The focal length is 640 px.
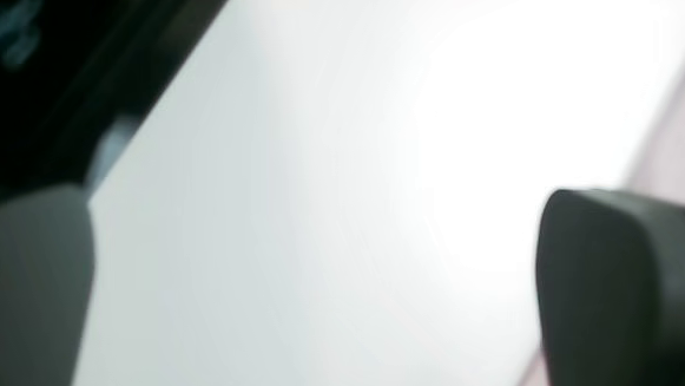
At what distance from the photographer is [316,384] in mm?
236

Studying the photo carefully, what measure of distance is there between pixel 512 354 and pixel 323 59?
0.462 ft

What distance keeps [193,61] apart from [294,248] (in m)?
0.087

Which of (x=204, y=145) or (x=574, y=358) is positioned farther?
(x=204, y=145)

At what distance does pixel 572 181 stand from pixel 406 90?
0.077 metres

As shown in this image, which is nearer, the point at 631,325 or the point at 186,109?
the point at 631,325

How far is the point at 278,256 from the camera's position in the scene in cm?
24.9

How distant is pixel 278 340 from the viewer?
9.43 inches

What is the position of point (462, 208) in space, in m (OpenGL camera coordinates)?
(0.048, -0.007, -0.259)

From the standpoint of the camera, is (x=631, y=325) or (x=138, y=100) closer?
(x=631, y=325)

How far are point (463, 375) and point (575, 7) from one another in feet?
0.536

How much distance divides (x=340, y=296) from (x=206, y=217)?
0.199 ft

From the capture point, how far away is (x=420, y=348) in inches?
9.53

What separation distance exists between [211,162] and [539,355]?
0.149 metres

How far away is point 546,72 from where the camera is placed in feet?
0.911

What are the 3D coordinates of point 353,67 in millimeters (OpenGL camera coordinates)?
(4, 51, -273)

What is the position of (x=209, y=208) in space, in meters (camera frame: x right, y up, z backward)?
(-0.053, -0.007, -0.252)

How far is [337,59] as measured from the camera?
10.77 inches

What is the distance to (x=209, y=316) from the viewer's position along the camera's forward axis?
0.787 feet

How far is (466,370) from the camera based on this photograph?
0.789 ft

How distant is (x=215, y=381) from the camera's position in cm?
23.3
